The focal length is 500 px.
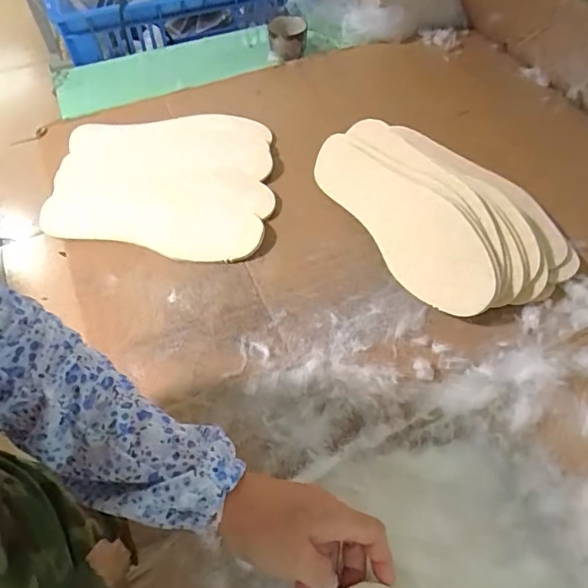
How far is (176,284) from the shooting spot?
1.867 ft

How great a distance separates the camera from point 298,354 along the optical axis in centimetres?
51.3

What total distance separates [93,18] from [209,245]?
0.497 m

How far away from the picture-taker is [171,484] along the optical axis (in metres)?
0.293

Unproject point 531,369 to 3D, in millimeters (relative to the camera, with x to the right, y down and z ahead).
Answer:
(198, 63, 422)

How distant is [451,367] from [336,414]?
120 millimetres

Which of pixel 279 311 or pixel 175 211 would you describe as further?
pixel 175 211

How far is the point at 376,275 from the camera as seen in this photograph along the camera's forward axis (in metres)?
0.562

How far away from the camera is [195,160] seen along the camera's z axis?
667 mm

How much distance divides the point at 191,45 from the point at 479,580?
896mm

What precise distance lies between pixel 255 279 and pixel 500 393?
11.22 inches

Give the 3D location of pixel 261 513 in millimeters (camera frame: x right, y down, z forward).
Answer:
(-20, 133, 306)

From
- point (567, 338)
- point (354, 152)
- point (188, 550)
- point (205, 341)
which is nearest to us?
point (188, 550)

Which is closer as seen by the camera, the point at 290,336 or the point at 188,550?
the point at 188,550

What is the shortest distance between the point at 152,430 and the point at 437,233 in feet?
1.163

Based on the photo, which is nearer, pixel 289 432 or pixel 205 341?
pixel 289 432

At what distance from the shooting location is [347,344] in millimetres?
514

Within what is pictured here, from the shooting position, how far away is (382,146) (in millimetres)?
593

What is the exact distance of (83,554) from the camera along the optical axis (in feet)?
1.274

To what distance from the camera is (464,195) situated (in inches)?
21.06

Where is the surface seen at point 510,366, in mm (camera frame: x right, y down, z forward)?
(187, 63, 436)

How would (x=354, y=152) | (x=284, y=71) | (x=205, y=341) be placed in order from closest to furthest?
1. (x=205, y=341)
2. (x=354, y=152)
3. (x=284, y=71)

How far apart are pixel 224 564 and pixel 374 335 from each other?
25.2cm
